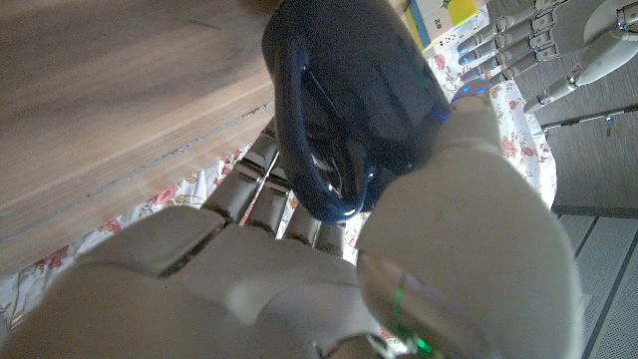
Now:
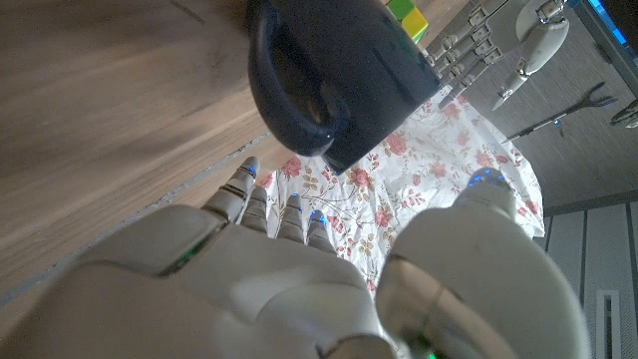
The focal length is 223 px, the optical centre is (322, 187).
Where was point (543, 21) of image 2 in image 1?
[620, 26]
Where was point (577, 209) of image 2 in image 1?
[589, 214]
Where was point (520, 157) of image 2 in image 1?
[548, 153]
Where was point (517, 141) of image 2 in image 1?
[556, 130]
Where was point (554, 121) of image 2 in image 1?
[607, 117]
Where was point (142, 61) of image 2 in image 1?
[160, 65]
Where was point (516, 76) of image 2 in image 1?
[564, 84]
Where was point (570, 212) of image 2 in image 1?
[581, 215]
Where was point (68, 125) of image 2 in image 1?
[97, 114]
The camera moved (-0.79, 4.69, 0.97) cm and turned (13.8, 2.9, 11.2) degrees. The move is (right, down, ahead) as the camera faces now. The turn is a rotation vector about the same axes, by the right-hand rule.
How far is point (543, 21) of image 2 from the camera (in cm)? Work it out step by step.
In image 1: (620, 26)
Lens distortion: small, but non-square pixels can throw off triangulation
Estimated depth ≈ 31.6 cm
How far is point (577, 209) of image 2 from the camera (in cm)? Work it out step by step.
In image 1: (589, 214)
Lens distortion: small
With the camera's turn undone = (589, 214) rotated by (-13.8, -2.9, -11.2) degrees = (576, 216)
Parallax in y = 216 − 209 = 7 px, too small to triangulate
Estimated depth ≈ 164.4 cm
